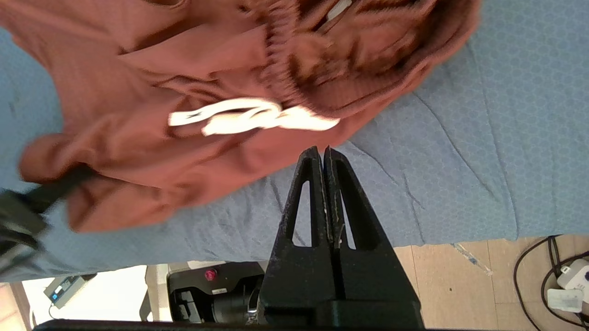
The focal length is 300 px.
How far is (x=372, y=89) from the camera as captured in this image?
9.65 inches

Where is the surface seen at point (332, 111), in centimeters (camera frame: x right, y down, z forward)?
(3.0, -4.5, 24.5)

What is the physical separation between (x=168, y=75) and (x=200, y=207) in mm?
151

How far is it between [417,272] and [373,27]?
2.877ft

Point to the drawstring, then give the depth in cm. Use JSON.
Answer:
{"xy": [253, 117], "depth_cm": 26.0}

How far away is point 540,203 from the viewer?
0.903 feet

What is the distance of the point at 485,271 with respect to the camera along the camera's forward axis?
2.845ft

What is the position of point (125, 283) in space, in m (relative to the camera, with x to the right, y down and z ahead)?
(-0.671, 0.460, 1.150)

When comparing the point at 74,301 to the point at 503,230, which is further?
the point at 74,301

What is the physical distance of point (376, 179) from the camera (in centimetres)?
29.3

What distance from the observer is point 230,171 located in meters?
0.292

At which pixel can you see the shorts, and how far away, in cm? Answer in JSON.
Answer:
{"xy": [138, 138], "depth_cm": 29.8}

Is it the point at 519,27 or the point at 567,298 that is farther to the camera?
the point at 567,298

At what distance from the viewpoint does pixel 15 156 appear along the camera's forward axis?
383mm

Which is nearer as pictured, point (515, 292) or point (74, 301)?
point (515, 292)

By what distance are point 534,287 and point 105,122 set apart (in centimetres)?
110.4

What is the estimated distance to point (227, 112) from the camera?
26.6 cm

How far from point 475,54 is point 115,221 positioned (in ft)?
1.331

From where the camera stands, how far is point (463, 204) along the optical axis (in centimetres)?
28.8
